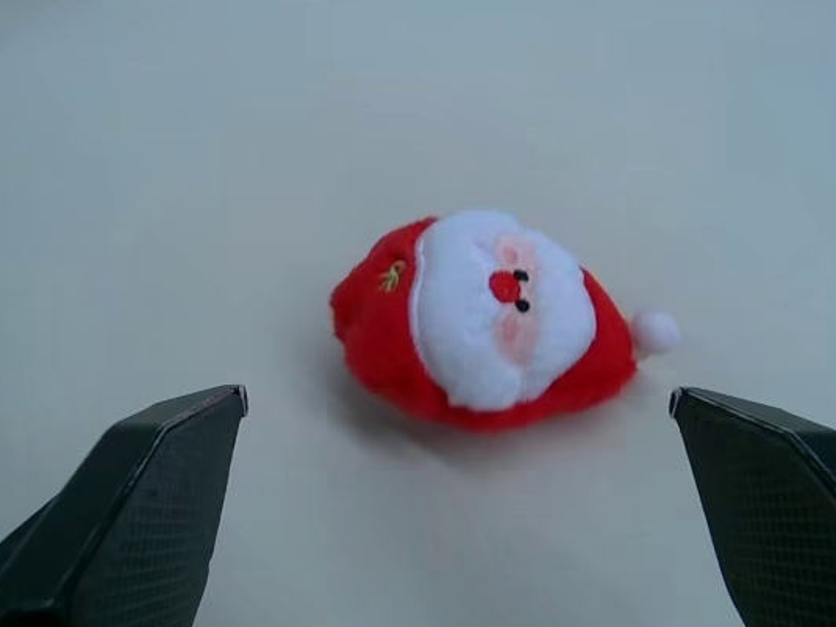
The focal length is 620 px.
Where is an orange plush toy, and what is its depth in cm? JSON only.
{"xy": [469, 321], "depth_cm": 14.7}
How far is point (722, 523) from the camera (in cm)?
8.7
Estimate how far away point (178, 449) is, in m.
0.075
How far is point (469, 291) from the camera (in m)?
0.150
